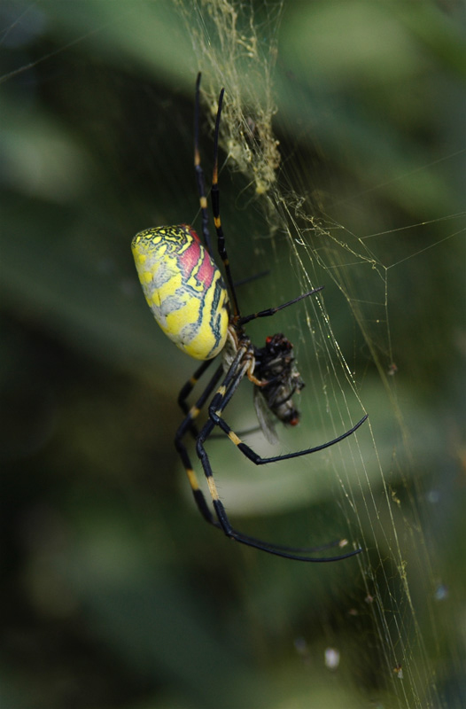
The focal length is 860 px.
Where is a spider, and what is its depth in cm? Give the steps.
Location: (220, 332)
Edge pixels: (198, 77), (280, 556)
Apparent span = sqrt((280 - 198)**2 + (556 - 77)**2) = 486 px
Physical span ~ 5.1 cm
Depth = focal length * physical span / apparent span = 860 * 5.1 / 486 = 9.0 cm
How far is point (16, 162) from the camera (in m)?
0.118
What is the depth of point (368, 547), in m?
0.085
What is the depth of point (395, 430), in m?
0.097
